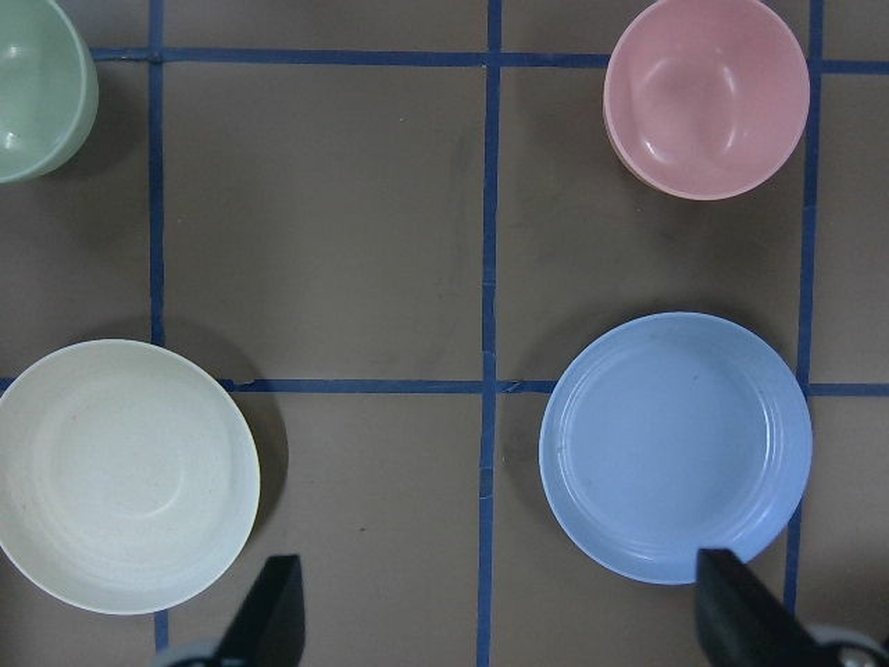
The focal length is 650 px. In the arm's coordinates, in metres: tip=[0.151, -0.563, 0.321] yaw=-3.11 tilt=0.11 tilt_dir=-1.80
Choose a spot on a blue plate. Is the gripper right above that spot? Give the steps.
Blue plate: at (675, 445)
Spot straight below the gripper: (456, 412)
Error right in the image ~ 0.164 m
Error up in the image ~ -0.028 m
Image right, in the arm's axes = (cos(yaw), sin(yaw)) = (cos(-3.11), sin(-3.11)) = (-1.000, -0.032)
Image up, in the arm's axes = (-sin(yaw), cos(yaw)) = (0.032, -1.000)
Move = error right * image right + error up * image up = 0.164 * (-1.000, -0.032) + (-0.028) * (0.032, -1.000) = (-0.165, 0.023) m
Goal = tip + move = (0.151, -0.563) + (-0.165, 0.023) = (-0.014, -0.540) m
Distance to move = sqrt((-0.165)**2 + 0.023**2) = 0.167 m
Lined up (within 0.02 m)? 0.167 >= 0.02, so no
